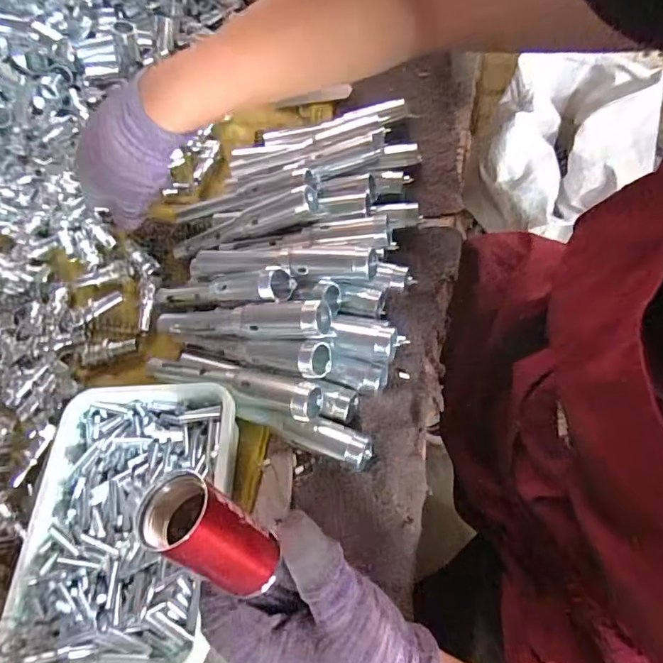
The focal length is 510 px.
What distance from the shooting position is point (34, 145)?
0.530 m

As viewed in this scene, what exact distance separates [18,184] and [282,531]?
17.81 inches

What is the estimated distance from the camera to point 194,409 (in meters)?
0.362

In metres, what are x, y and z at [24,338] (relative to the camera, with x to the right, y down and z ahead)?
(-0.259, 0.006, 0.431)

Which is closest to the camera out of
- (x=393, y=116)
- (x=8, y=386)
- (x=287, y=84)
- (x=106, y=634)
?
(x=106, y=634)

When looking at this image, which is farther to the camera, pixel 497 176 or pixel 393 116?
pixel 497 176

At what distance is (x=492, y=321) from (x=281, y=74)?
297mm

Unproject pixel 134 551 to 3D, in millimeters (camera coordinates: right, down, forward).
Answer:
(-126, 141, 327)

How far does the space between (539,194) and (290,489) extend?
0.777m

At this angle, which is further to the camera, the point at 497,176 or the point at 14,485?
the point at 497,176

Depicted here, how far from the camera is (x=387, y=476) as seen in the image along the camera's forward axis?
1.118 feet

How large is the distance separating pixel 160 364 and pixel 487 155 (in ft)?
2.530

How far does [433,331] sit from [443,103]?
9.75 inches

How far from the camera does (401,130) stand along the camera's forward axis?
49.0cm

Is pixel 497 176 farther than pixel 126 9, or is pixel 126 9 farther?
pixel 497 176

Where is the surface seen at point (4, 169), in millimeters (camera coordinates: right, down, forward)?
(-326, -162, 508)

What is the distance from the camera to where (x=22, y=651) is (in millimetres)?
283

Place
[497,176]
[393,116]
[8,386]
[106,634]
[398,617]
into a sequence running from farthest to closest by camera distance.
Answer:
[497,176] → [393,116] → [8,386] → [106,634] → [398,617]

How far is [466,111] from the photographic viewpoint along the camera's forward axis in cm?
49.7

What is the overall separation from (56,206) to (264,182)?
20.2 cm

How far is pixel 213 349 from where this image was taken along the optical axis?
15.59 inches

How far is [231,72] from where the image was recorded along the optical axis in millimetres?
343

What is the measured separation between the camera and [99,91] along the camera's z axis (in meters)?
0.557
